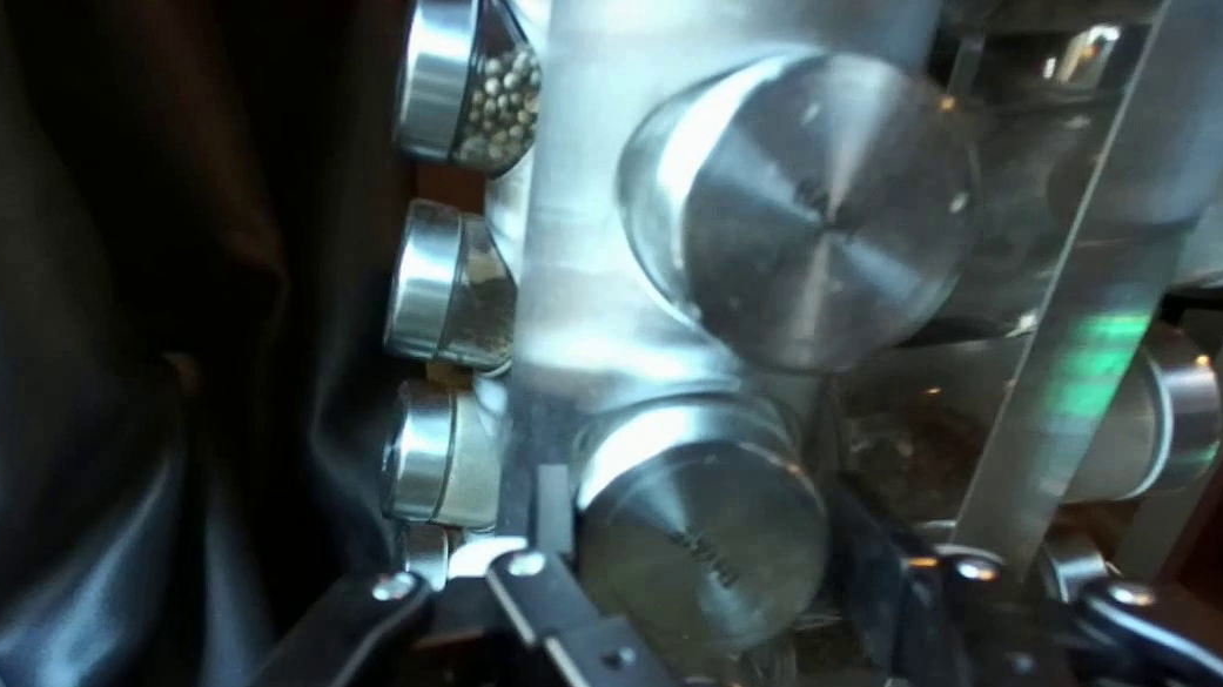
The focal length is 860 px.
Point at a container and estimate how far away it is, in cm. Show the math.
Pixel: (451, 309)
Edge pixels: (443, 362), (471, 214)
Size in the image = √((471 - 443)² + (362 - 214)²) = 151 px
Actual size ≈ 3.8 cm
Depth = focal length · actual size / size in the image = 860 · 3.8 / 151 = 21.6 cm
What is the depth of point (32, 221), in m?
0.238
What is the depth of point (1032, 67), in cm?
18.7
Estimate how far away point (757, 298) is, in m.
0.150
